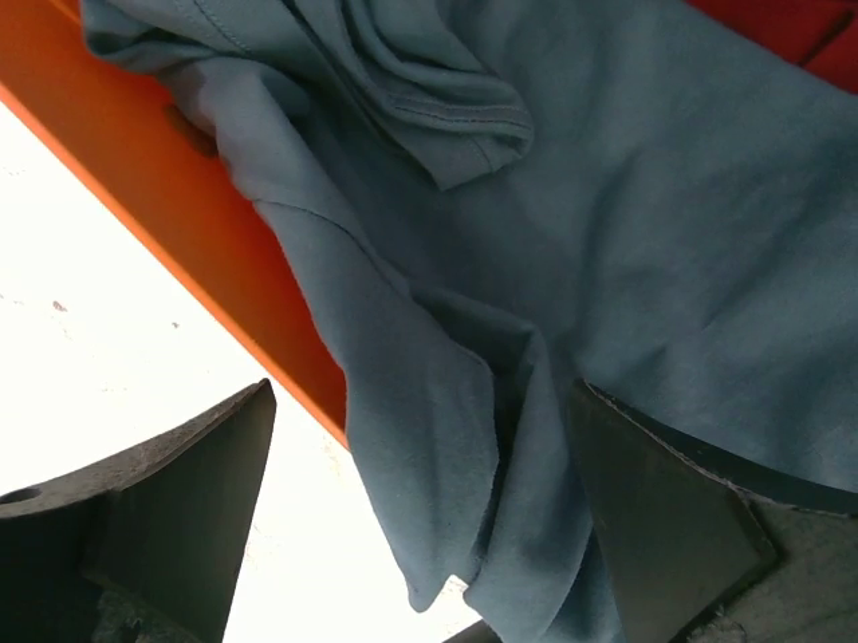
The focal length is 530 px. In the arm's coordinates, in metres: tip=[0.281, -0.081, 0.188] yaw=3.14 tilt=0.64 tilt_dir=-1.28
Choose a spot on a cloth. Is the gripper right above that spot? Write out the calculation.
Cloth: at (519, 197)
Spot straight below the gripper: (484, 283)
Gap right in the image: about 0.023 m
Gap up in the image: about 0.052 m
Image right, in the arm's axes = (cos(yaw), sin(yaw)) = (cos(3.14), sin(3.14)) = (-1.000, 0.002)
Image up, in the arm's axes = (-sin(yaw), cos(yaw)) = (-0.002, -1.000)
Move = gap right * image right + gap up * image up = 0.023 * (-1.000, 0.002) + 0.052 * (-0.002, -1.000) = (-0.023, -0.052) m
New position = tip + move = (0.281, -0.081) + (-0.023, -0.052) = (0.258, -0.133) m
Length of the move = sqrt((-0.023)^2 + (-0.052)^2) = 0.057 m
Lined up (within 0.02 m)? 0.057 >= 0.02, so no
